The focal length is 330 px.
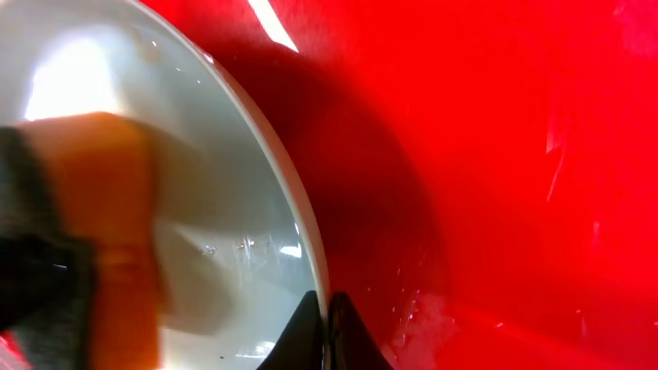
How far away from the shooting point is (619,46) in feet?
0.248

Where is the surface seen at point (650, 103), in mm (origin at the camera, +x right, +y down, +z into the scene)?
(74, -18, 75)

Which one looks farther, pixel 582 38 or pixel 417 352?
pixel 417 352

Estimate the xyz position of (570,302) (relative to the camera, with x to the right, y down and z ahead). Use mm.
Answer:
(65, 32, 89)

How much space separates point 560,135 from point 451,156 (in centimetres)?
2.6

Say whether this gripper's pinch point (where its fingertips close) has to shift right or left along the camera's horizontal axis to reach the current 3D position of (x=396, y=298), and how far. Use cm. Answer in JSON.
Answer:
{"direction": "right", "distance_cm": 2.3}

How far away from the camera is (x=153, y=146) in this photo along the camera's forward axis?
0.109 metres

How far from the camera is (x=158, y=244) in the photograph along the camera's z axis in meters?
0.119

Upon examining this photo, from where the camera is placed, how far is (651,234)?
0.259ft

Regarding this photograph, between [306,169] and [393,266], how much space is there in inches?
1.70

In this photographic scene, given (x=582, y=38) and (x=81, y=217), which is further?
(x=81, y=217)

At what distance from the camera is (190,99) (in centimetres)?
10.2

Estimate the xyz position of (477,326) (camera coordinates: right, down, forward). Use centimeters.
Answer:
(4.6, 4.3, 10.0)

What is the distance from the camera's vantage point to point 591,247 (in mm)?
84

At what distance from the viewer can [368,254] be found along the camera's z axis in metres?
0.110

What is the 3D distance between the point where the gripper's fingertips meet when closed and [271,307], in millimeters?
24

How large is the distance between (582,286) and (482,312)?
0.027 meters

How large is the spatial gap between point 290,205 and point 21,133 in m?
0.073

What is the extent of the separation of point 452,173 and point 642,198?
43mm

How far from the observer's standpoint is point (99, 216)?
102mm

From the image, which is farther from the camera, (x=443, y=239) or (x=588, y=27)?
(x=443, y=239)

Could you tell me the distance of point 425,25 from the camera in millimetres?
92

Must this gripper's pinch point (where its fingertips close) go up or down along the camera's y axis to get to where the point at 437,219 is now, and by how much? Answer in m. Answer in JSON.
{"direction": "up", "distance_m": 0.024}

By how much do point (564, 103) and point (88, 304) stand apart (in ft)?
0.484

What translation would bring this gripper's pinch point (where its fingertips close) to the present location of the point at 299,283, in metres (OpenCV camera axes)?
(-0.008, -0.004, 0.009)
